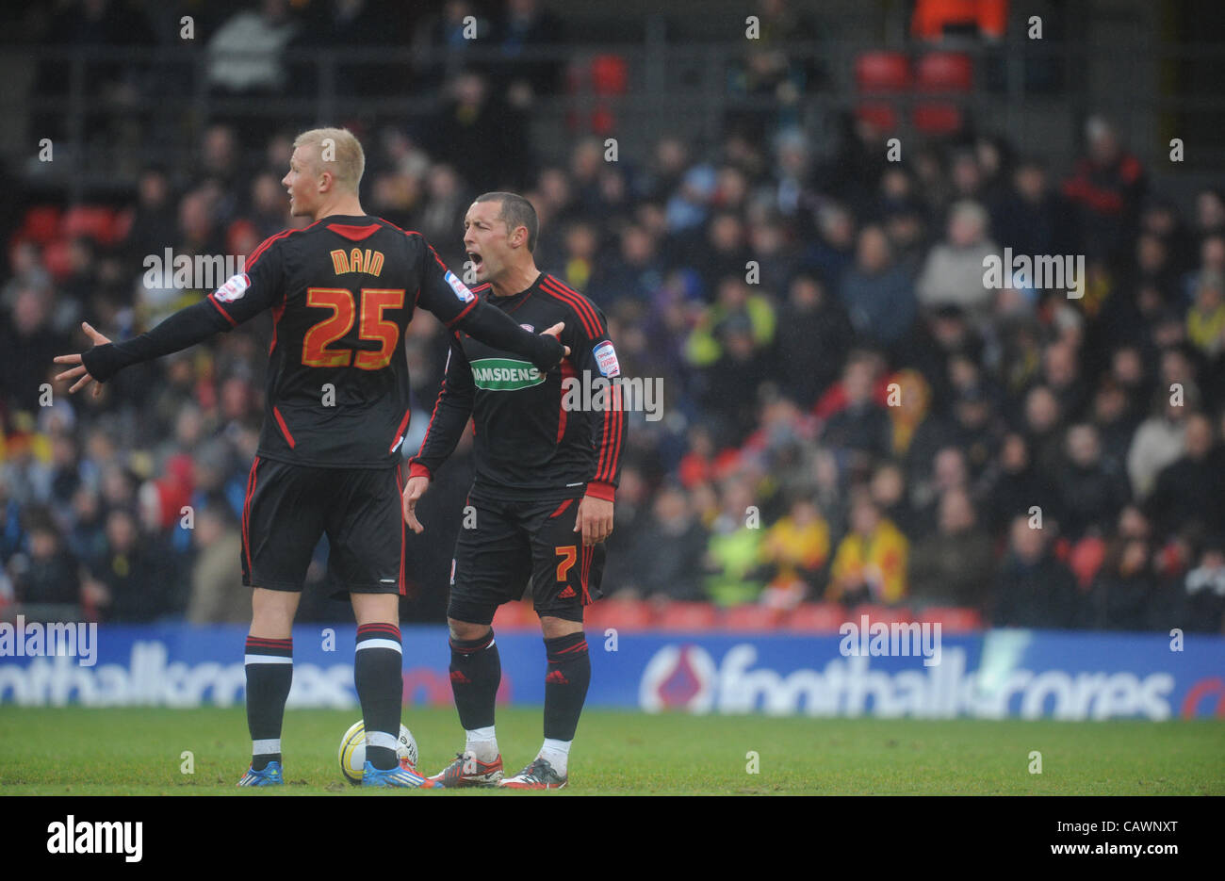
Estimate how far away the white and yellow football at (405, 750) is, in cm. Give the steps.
Opposite edges: (337, 751), (418, 751)
True size ≈ 33.4 cm
Size in the image = 418 − 337 = 81 px
Focal length ≈ 1650 px
Distance from the camera = focal length × true size ÷ size in the image = 1650 × 33.4 ÷ 81 = 680.4 cm
